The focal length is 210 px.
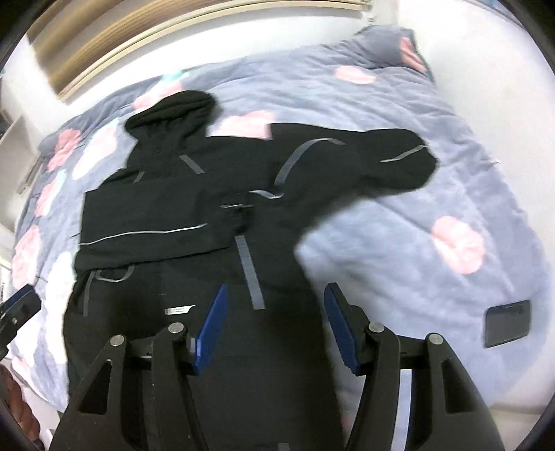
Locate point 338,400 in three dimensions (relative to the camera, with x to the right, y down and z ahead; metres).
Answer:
(0.090, 0.256, 0.241)

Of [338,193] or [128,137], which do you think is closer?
[338,193]

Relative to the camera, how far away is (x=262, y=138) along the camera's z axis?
0.476 metres

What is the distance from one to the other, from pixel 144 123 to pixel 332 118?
528 mm

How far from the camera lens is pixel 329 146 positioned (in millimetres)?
343

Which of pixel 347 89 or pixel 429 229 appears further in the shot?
pixel 347 89

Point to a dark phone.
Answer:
(508, 323)

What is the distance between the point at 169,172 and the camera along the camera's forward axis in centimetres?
44.8

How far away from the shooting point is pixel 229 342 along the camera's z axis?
0.282 m

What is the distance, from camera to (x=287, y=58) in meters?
0.608

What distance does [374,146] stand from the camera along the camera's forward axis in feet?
1.318

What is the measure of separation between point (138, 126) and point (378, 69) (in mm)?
817

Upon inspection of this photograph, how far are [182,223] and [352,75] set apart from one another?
2.292 feet

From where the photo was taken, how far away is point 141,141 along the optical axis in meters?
0.475

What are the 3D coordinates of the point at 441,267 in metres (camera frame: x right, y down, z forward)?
(0.304, 0.068, 0.313)

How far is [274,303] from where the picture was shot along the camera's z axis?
12.20 inches

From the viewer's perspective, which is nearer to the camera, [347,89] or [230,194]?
[230,194]

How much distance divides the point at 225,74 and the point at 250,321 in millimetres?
780
